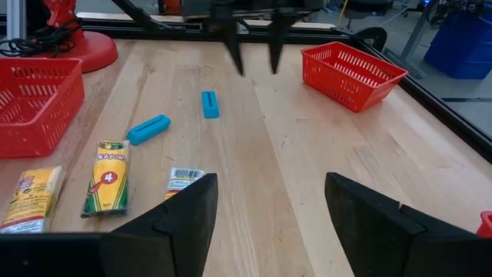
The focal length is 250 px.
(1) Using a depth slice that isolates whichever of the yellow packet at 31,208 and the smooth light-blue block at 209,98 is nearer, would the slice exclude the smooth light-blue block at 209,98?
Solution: yes
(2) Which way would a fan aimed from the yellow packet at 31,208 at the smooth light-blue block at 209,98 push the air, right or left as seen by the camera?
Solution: right
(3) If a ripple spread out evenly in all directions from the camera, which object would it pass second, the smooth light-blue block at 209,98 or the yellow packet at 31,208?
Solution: the smooth light-blue block
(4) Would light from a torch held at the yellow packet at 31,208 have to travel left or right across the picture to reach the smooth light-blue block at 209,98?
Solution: right
